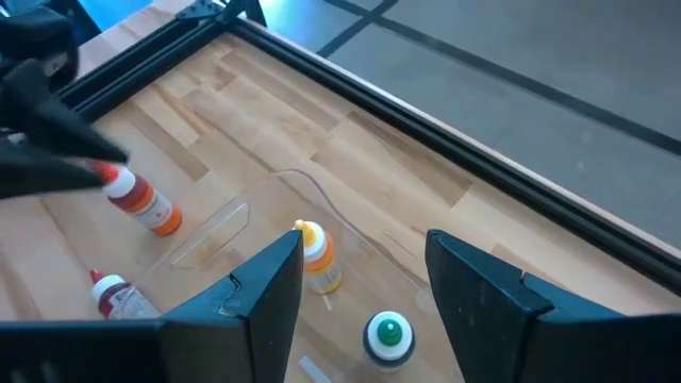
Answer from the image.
Operator: Check whether the orange-capped bottle near (131, 193) lies right of the TCP.
1: No
2: Yes
Robot: 1
Operator: Distance from the jaw tips to the orange-capped bottle near (131, 193) along the approach axis?
1: 195 millimetres
2: 297 millimetres
3: 129 millimetres
4: 450 millimetres
Robot: 1
